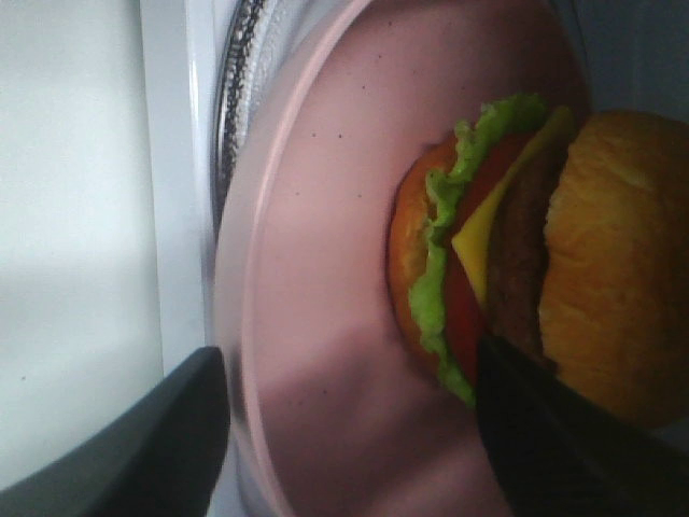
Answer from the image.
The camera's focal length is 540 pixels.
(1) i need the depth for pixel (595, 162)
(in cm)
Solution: 14.8
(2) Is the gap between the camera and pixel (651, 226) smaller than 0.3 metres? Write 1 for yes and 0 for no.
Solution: 1
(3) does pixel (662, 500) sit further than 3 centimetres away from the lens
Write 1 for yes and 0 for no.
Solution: 1
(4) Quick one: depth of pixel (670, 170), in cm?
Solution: 14.0
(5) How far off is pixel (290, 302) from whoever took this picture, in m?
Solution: 0.164
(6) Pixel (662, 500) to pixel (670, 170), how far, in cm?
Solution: 10.4
